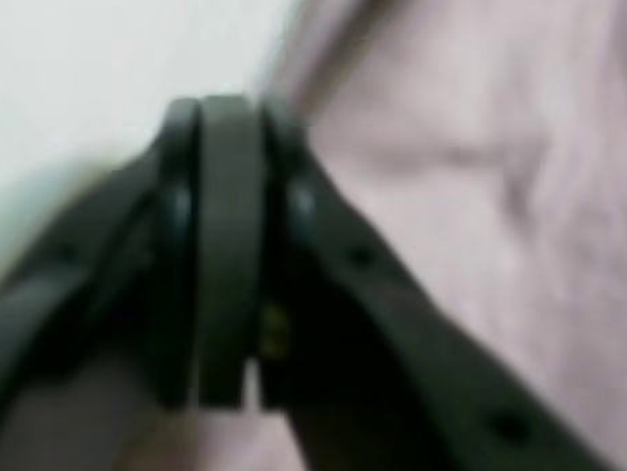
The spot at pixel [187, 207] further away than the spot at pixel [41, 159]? no
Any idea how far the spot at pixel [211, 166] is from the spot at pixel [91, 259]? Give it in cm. 2.3 cm
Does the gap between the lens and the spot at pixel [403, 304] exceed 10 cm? no
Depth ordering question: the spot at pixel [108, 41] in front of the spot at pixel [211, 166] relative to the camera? no
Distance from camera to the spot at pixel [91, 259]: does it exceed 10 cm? no
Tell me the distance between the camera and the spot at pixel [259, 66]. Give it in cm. 14.1 cm
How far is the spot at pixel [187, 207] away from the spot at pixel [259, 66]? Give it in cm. 5.4 cm
